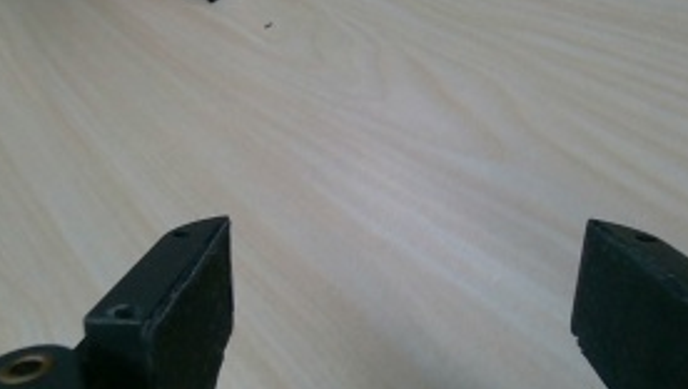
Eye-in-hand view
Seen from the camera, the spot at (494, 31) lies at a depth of 22.5cm.
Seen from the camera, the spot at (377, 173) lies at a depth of 19.5cm.
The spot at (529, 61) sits 21.0cm from the camera.
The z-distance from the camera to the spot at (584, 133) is 18.4cm.
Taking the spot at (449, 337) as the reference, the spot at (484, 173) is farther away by 3.1cm.
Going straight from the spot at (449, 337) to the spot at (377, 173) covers 6.7cm.
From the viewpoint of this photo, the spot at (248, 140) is 22.2cm away.
